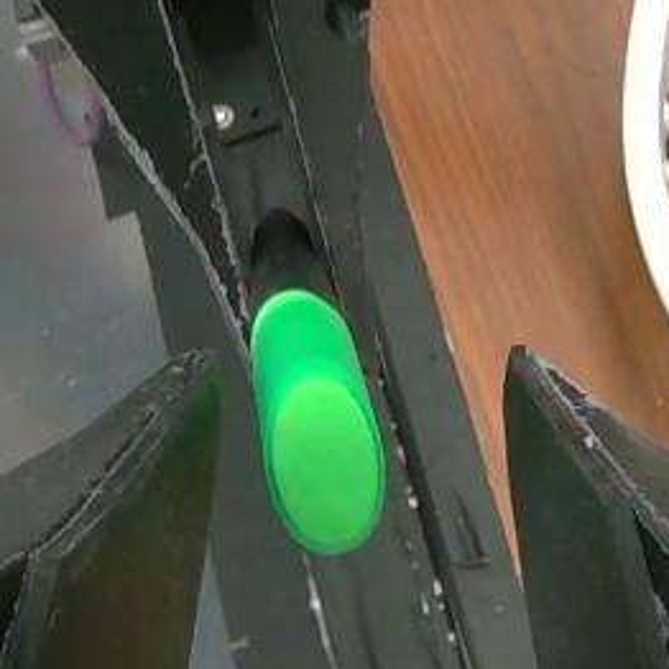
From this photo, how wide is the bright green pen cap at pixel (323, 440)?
I'd put it at 1.4 cm.
